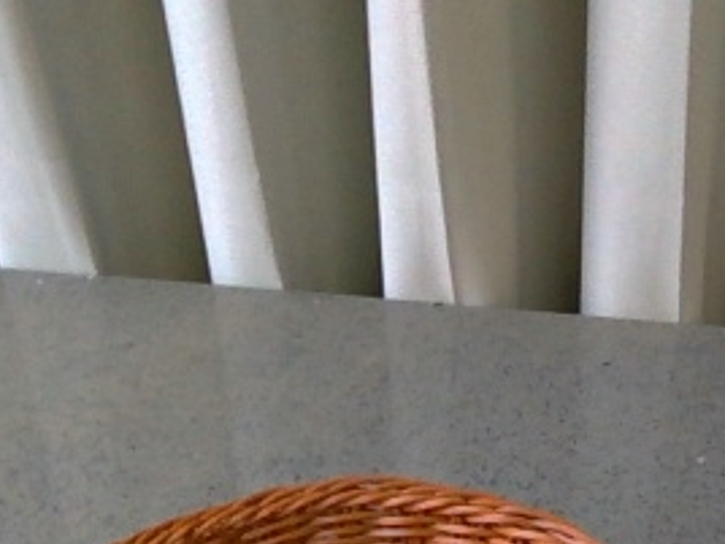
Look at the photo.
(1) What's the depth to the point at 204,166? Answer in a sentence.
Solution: The depth of the point at 204,166 is 70.5cm.
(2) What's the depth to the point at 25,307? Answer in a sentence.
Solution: The depth of the point at 25,307 is 74.7cm.
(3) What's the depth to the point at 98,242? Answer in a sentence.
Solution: The depth of the point at 98,242 is 76.7cm.
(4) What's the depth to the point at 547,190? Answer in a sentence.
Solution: The depth of the point at 547,190 is 67.4cm.
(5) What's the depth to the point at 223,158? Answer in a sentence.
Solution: The depth of the point at 223,158 is 69.5cm.
